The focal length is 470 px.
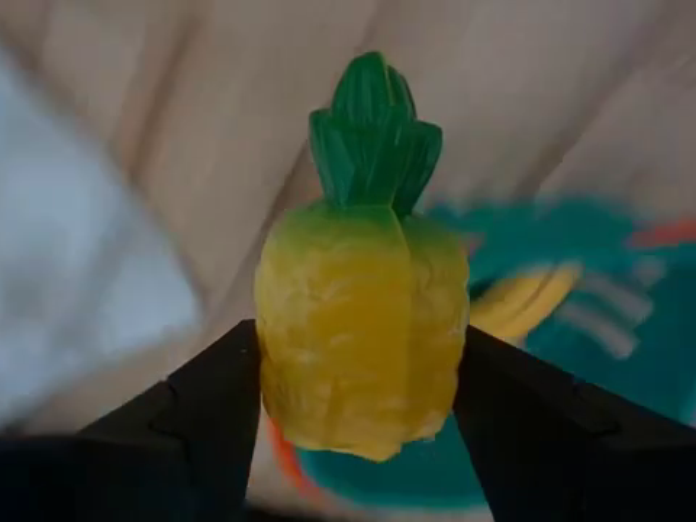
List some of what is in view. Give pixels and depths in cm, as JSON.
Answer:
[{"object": "toy pineapple", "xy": [361, 319], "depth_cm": 8.2}]

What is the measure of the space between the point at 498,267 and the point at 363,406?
12.2cm

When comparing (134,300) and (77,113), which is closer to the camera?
(77,113)

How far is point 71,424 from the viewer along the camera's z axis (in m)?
0.328

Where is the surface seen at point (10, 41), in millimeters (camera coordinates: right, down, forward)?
(-162, -106, 212)

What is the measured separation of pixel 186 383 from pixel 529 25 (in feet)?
0.840

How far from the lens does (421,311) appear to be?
84mm

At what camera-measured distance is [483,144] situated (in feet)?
0.909

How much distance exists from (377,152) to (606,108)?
245 mm

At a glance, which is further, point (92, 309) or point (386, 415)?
point (92, 309)

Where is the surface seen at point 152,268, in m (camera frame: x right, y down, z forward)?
(-0.119, 0.005, 0.276)

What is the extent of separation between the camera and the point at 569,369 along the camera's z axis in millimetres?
322

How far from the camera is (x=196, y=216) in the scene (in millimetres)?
269

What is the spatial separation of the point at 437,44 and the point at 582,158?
11.6cm

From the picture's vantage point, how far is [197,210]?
0.268 metres

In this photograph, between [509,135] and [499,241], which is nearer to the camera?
[499,241]

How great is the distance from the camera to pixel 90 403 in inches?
12.67

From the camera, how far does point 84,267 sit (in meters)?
0.261
